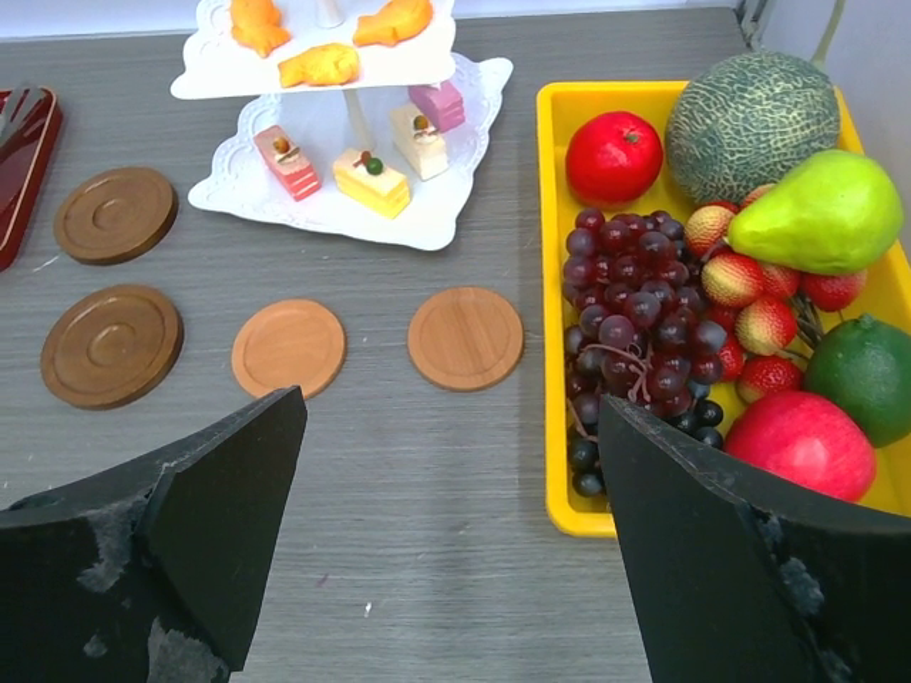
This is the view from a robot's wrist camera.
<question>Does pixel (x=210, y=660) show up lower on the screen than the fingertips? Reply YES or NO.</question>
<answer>YES.</answer>
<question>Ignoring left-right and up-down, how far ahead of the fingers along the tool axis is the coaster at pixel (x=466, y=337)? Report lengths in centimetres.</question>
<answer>19.5 cm.</answer>
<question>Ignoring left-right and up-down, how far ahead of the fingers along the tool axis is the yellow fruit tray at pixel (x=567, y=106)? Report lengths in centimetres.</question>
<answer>38.3 cm.</answer>
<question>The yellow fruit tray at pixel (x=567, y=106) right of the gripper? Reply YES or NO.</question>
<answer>YES.</answer>
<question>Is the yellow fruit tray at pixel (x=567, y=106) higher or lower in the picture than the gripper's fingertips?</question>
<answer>Higher.</answer>
